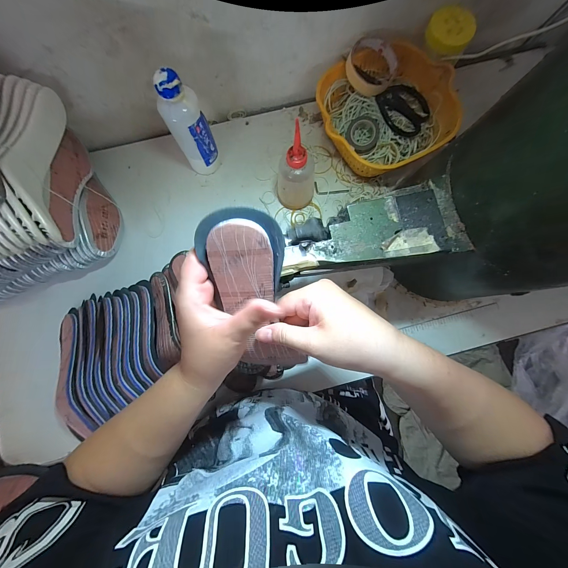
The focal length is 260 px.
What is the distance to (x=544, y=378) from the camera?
3.524ft

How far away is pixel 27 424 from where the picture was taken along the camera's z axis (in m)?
0.418

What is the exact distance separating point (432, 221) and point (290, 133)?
33.3 cm

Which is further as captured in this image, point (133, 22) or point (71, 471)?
point (133, 22)

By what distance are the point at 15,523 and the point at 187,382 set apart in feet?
0.597

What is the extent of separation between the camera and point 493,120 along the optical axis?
0.799 ft

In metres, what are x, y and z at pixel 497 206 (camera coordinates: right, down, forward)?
(0.196, -0.071, 0.238)

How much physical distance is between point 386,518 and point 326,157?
49.9 cm

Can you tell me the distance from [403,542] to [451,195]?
307 mm

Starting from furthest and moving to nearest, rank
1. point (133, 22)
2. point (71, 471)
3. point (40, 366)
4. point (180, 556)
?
point (40, 366)
point (133, 22)
point (71, 471)
point (180, 556)

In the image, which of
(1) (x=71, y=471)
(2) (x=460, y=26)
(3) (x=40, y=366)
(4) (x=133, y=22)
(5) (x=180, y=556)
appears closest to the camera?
(5) (x=180, y=556)

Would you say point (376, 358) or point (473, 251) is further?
point (473, 251)

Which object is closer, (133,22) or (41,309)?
(133,22)

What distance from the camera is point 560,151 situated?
18.4 centimetres

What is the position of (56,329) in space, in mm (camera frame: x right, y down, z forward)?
(-386, 77, 430)

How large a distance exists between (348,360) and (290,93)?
0.492 metres

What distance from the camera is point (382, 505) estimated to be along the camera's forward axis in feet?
0.618

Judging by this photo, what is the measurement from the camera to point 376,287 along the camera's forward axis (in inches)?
17.75

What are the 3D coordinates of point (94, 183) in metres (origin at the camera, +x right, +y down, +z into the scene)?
(-0.321, -0.171, 0.428)

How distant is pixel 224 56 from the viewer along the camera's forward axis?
38.0 centimetres

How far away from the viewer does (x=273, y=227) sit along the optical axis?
19.9 cm

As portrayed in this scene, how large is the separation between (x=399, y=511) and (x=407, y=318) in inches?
12.55

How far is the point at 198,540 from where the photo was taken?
17.2cm
